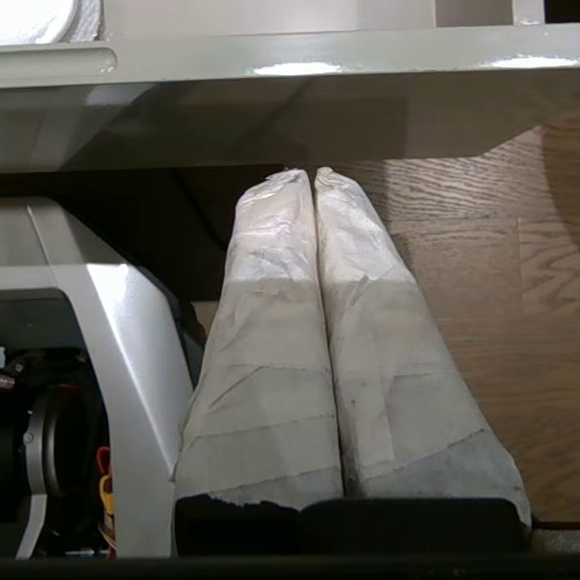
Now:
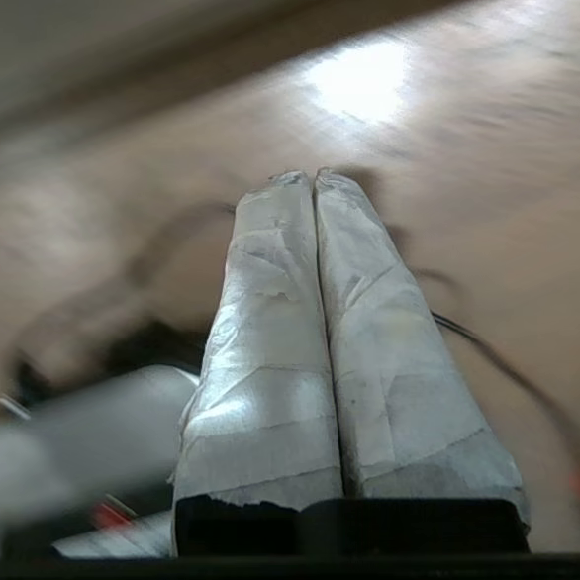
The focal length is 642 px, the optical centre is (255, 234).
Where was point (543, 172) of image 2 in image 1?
[419, 200]
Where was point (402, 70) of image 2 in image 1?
hidden
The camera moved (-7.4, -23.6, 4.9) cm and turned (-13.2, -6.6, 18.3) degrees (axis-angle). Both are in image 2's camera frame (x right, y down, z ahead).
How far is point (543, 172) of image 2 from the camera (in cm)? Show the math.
In image 1: (419, 200)
Lens distortion: small
With the camera's turn undone = (419, 200) rotated by (13.2, 6.6, -18.3) degrees = (464, -23)
Shift in y = -23 − 172 = -195 px
Pixels from centre = -23 − 234 = -257 px
Depth = (focal length × move down − pixels from centre × move ahead) ÷ shift = (642 × (-23.6) − (-257) × 4.9) ÷ (-195) = (-15151.2 − (-1259.3)) ÷ (-195) = -13891.9 ÷ (-195) = 71.2 cm
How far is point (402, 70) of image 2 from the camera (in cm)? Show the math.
In image 1: hidden, so can't triangulate
Depth ≈ 71.9 cm
